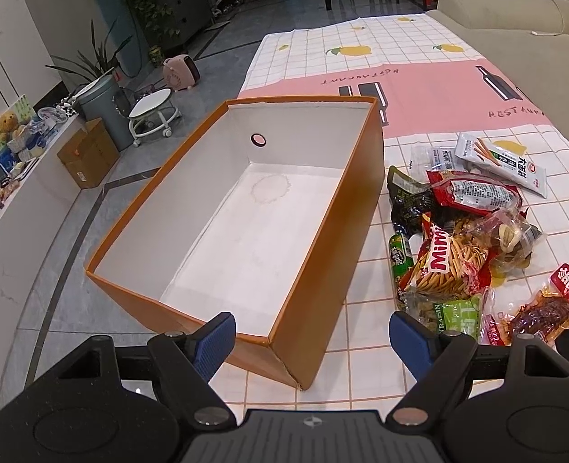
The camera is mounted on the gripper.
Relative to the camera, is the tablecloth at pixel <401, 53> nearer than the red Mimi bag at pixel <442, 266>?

no

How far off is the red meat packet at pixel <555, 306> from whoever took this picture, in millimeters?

232

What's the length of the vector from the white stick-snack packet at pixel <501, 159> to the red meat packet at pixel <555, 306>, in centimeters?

21

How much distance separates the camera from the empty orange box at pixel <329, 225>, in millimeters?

248

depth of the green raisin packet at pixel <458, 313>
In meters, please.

0.23

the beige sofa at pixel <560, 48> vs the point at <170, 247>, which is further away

beige sofa at pixel <560, 48>

